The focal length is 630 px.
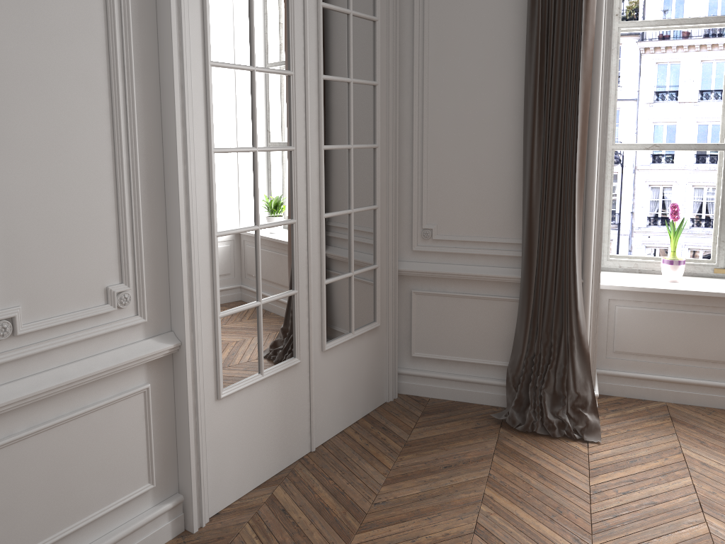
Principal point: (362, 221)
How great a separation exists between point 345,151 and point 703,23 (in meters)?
2.28

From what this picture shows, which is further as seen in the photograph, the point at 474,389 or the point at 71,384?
the point at 474,389

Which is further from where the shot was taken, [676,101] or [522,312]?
[676,101]

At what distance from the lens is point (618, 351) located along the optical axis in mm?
3745

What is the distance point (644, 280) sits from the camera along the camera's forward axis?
3771 mm

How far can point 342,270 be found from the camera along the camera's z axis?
10.6 feet

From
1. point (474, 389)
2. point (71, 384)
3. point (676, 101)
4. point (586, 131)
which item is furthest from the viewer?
point (676, 101)

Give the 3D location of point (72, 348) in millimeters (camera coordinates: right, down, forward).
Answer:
(-962, 421, 2077)

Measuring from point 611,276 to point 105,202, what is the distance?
9.85ft

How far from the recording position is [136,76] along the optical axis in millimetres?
2205

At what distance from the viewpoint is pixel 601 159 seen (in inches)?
130

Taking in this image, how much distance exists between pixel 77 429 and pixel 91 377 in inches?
7.3

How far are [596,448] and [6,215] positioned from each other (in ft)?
9.26

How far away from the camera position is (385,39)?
3.41m

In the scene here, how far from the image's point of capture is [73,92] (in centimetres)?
201

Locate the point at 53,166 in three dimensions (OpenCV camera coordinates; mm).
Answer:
(-977, -172, 1978)

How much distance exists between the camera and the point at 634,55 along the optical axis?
638 cm

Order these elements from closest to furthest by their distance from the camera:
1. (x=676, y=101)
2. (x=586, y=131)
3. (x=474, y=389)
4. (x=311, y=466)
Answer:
1. (x=311, y=466)
2. (x=586, y=131)
3. (x=474, y=389)
4. (x=676, y=101)

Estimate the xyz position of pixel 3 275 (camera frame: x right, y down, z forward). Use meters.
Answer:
(-1.08, 0.16, 1.88)

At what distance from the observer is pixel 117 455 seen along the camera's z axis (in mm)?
2241

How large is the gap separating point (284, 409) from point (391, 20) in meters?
2.10

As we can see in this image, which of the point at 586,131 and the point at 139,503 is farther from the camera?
the point at 586,131

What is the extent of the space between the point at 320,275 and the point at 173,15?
4.58 ft
